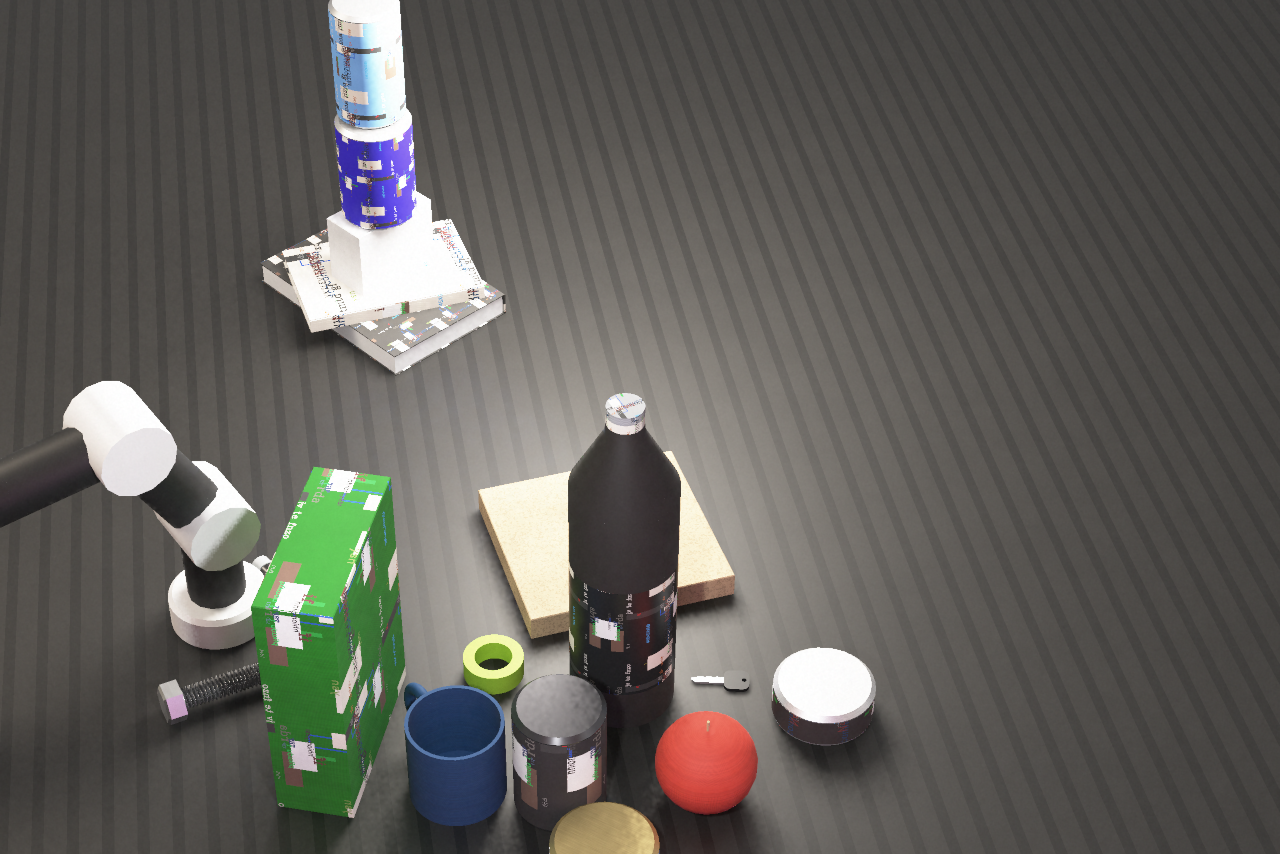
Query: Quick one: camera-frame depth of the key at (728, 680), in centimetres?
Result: 192
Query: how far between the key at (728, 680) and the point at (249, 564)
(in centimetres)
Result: 43
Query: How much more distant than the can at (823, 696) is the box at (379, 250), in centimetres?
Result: 38
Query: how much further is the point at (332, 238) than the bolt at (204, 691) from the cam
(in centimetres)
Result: 37
